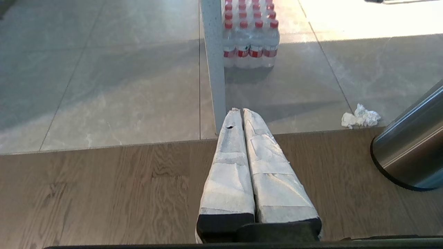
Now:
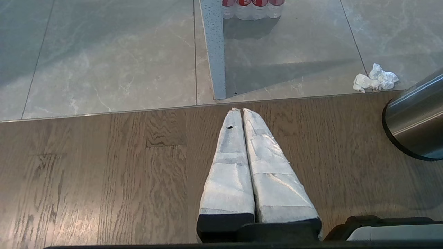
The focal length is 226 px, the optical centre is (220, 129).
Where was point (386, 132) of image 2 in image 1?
[376, 165]
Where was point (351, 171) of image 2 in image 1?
[346, 201]
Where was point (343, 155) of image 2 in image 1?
[337, 185]
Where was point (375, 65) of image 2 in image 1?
[359, 105]
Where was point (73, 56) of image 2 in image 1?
[92, 97]
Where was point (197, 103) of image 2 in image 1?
[200, 138]
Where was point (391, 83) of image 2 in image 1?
[374, 120]
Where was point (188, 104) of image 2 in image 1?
[192, 138]
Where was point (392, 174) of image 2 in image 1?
[386, 203]
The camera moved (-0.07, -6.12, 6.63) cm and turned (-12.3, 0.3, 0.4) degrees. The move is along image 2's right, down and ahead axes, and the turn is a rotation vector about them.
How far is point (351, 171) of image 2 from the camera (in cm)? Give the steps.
In image 1: (346, 201)
Lens distortion: small
With the camera's turn undone = (346, 201) rotated by (12.3, -0.3, -0.4) degrees = (339, 149)
Shift in y = 149 - 171 = -22 px
Pixels from centre = 149 - 129 = 20 px
Depth = (focal length * move down - pixels from centre * move ahead) / shift = (226 * (-6.12) - 20 * 6.63) / (-22) = (-1383.12 - 132.6) / (-22) = -1515.72 / (-22) = 68.9 cm
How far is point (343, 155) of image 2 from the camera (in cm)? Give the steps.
In image 1: (337, 185)
Lens distortion: small
With the camera's turn undone = (337, 185) rotated by (12.3, -0.3, -0.4) degrees = (332, 135)
Shift in y = 135 - 155 = -20 px
Pixels from centre = 135 - 129 = 6 px
Depth = (focal length * move down - pixels from centre * move ahead) / shift = (226 * (-6.12) - 6 * 6.63) / (-20) = (-1383.12 - 39.78) / (-20) = -1422.9 / (-20) = 71.1 cm
